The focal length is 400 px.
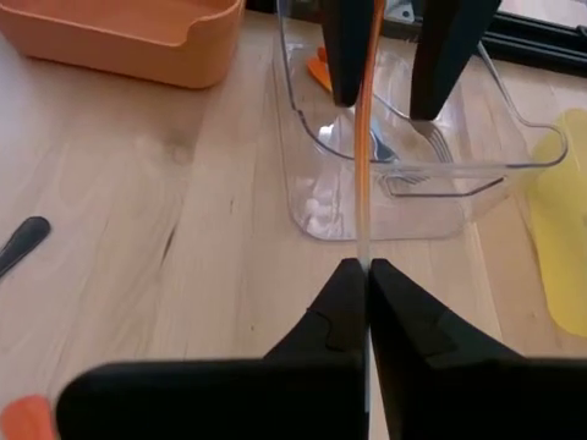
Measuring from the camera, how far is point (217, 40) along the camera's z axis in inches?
12.10

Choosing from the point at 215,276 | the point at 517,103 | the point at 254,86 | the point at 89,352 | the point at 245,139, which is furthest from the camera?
the point at 517,103

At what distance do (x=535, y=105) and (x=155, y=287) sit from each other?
1.405ft

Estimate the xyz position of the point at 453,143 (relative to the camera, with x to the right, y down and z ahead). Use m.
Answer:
(0.153, -0.073, 0.368)

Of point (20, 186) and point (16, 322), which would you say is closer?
point (16, 322)

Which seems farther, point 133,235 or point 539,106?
point 539,106

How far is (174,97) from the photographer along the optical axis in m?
0.346

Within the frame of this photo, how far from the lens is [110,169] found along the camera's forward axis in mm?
299

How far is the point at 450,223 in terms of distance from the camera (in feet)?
1.017

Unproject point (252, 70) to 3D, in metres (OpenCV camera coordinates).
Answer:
(-0.038, -0.142, 0.378)

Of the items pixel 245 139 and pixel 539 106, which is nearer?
pixel 245 139

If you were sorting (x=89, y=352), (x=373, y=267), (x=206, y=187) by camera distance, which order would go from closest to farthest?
(x=373, y=267) < (x=89, y=352) < (x=206, y=187)

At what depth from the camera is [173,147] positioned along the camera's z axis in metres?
0.318

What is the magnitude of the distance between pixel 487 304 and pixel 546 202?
109 millimetres

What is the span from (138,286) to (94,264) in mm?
32

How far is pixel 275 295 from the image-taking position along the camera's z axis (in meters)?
0.266

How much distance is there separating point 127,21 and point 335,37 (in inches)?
14.30

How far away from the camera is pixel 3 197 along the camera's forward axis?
276 millimetres

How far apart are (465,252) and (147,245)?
0.237 meters

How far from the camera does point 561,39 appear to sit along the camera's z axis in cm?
47.9

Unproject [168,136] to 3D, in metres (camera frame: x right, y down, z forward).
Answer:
(-0.099, -0.067, 0.323)

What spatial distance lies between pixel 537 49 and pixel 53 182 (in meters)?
0.519

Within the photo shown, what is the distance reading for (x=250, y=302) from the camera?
261mm
